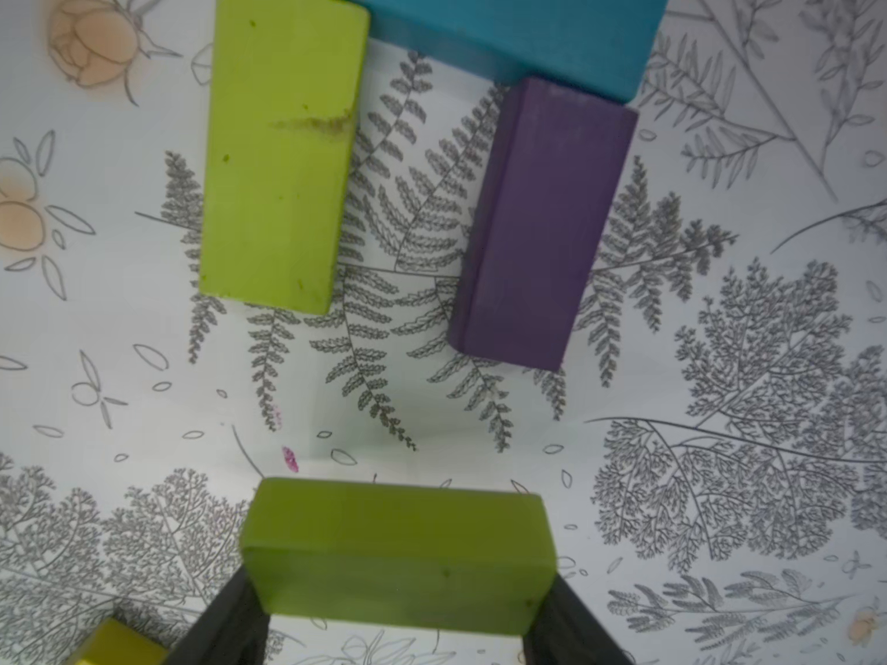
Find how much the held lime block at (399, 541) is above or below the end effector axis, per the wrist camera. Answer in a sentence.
The up/down offset of the held lime block at (399, 541) from the tool axis, in the gripper's frame, is 2.4 cm up.

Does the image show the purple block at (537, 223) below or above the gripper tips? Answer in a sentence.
In the image, the purple block at (537, 223) is above the gripper tips.

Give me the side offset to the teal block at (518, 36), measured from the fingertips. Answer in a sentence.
I need to move sideways to line up with the teal block at (518, 36), and the move is 2.7 cm to the right.

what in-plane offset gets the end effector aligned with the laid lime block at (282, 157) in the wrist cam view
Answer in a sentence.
Aligning the claw with the laid lime block at (282, 157) in the end effector's frame takes 2.4 cm to the left and 8.5 cm up.

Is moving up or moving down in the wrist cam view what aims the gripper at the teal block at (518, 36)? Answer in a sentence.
In the wrist camera image, pointing straight at the teal block at (518, 36) requires the gripper to move up.

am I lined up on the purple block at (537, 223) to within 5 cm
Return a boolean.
False

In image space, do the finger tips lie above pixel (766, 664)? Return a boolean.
True.

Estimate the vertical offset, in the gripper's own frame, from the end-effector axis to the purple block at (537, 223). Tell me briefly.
Move 7.2 cm up.

